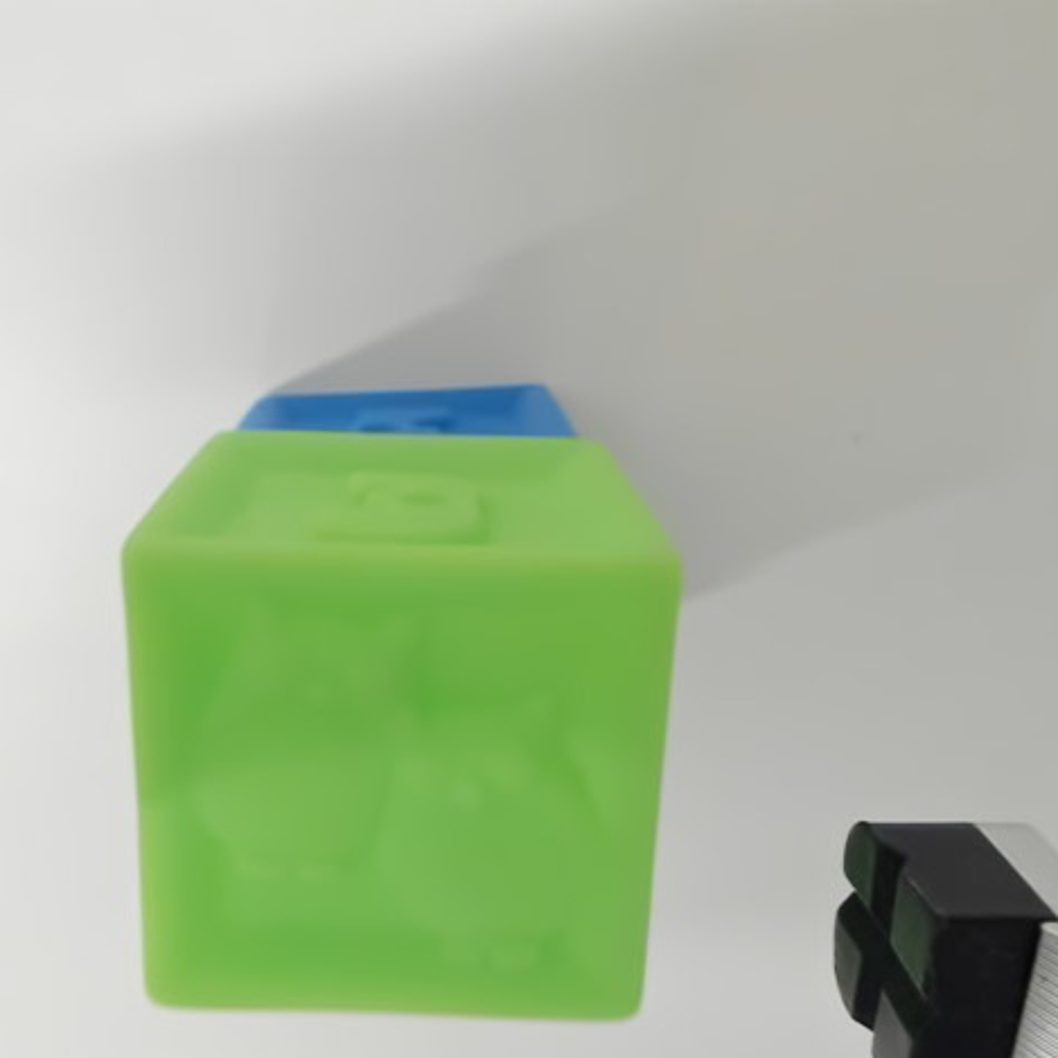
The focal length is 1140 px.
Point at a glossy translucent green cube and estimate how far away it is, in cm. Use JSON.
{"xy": [402, 637], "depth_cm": 11.4}
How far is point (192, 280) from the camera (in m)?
0.203
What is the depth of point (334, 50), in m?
0.192
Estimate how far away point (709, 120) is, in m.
0.195
